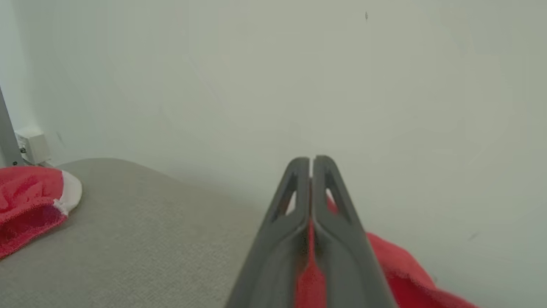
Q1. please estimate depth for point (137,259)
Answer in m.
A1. Point (137,259) sits about 0.394 meters away.

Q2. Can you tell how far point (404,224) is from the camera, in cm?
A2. Somewhere near 51.3 centimeters.

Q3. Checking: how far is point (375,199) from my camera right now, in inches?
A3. About 21.0 inches from the camera.

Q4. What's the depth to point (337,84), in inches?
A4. Estimated at 20.1 inches.

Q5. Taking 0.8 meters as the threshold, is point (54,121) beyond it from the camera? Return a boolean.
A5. true

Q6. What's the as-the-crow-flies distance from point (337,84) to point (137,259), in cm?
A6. ~33.4 centimeters

